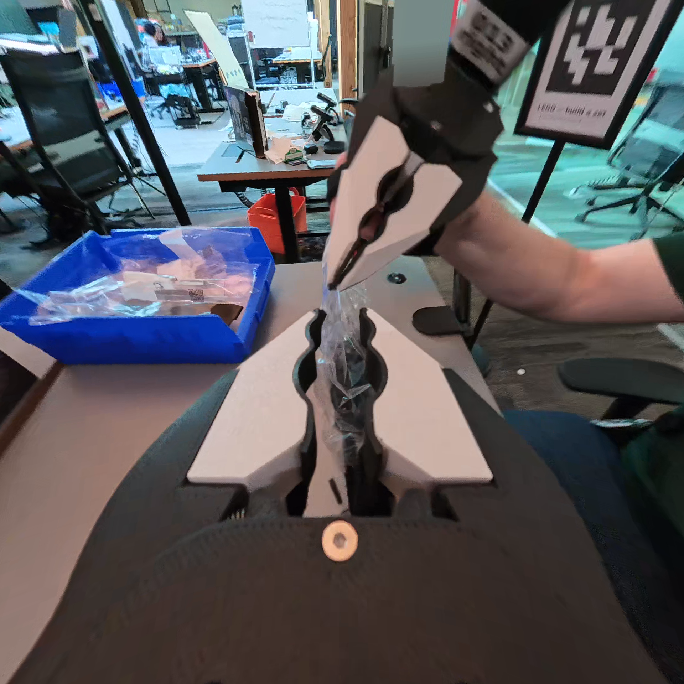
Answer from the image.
**Question:** Compute the depth of the blue bin at (140,333) in camera coordinates.
**Answer:** 35.0 centimetres

**Question:** What's the distance from my viewpoint to point (598,347)?
**Answer:** 143.4 centimetres

**Question:** the depth at point (198,348)?
**Answer:** 37.6 centimetres

**Question:** Would point (671,678) be farther from the viewpoint than point (115,108)? Answer yes or no.
**Answer:** no

**Question:** In the actual world, the blue bin at (140,333) is how far from point (371,315)?
**Answer:** 34.2 centimetres

